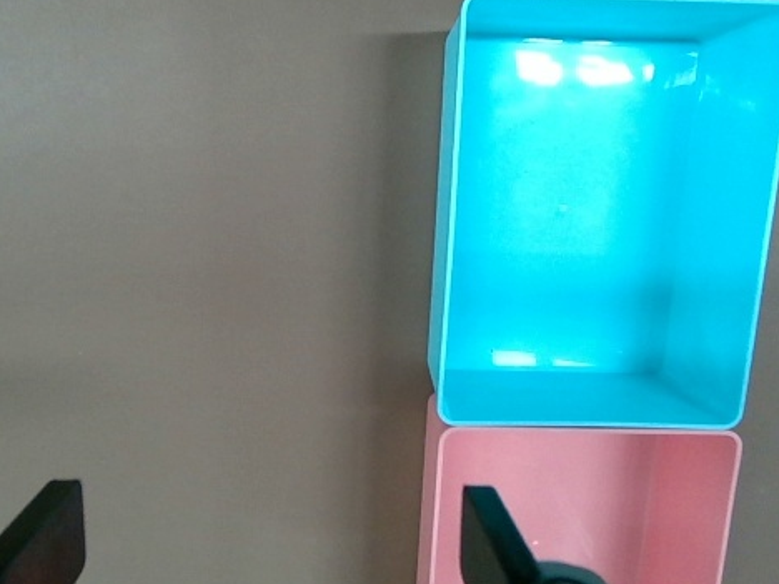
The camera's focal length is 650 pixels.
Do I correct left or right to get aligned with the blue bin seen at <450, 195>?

Right

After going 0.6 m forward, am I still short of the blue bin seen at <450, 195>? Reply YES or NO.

NO

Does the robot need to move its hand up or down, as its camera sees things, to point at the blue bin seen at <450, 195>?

Up

